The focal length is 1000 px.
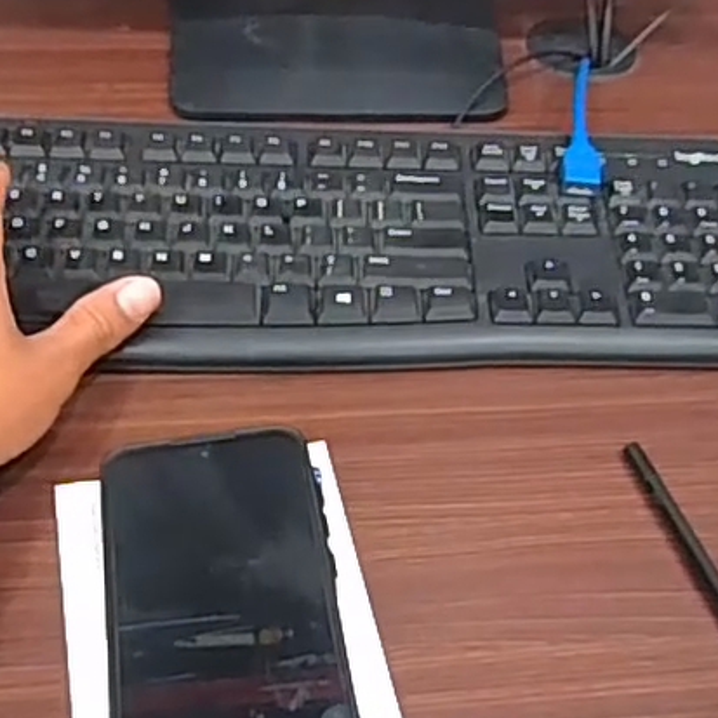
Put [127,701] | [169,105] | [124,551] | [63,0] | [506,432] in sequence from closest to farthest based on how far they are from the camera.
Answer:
[127,701]
[124,551]
[506,432]
[169,105]
[63,0]

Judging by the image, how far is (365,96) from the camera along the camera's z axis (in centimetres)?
56.2

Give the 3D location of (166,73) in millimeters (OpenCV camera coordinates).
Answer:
(-109, -161, 578)

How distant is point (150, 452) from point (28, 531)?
53mm

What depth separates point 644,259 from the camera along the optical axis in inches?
18.34

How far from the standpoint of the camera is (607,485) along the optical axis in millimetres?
404

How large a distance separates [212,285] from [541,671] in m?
0.215

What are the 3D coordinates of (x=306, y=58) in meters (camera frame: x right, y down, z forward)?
(-0.029, -0.171, 0.580)

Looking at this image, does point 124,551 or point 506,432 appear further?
point 506,432

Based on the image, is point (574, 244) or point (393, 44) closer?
point (574, 244)

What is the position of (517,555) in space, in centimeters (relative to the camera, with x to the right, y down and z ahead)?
(6.1, 7.6, 38.3)

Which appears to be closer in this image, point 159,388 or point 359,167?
point 159,388

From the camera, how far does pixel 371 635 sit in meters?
0.356

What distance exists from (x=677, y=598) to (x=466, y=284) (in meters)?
0.165

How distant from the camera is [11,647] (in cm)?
35.1

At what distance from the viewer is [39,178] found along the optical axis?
0.485 metres

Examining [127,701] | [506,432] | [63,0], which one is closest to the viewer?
[127,701]

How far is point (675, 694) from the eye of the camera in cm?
34.7

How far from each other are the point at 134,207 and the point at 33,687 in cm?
22.7

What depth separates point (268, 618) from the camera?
0.346 meters

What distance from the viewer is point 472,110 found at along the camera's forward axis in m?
0.560

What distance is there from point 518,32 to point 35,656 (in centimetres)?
45.8

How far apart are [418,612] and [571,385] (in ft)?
0.426
